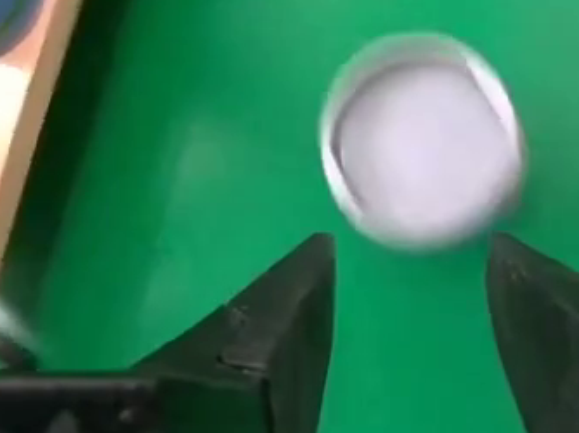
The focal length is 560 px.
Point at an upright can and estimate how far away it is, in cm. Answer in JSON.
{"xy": [422, 165], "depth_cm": 17.0}
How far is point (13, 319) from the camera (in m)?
0.27
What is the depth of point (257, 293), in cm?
7.8
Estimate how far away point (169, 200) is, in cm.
24.5
